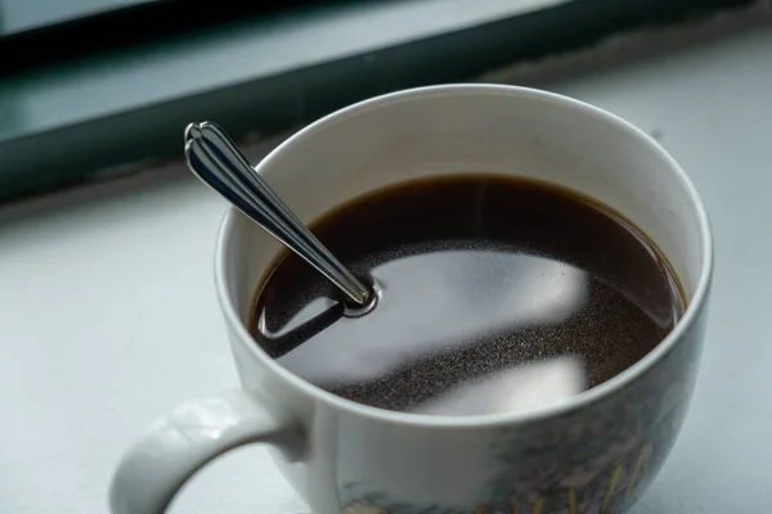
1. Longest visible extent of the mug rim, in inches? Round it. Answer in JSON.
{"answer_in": 3}
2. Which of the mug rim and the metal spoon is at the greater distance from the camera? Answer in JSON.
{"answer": "metal spoon"}
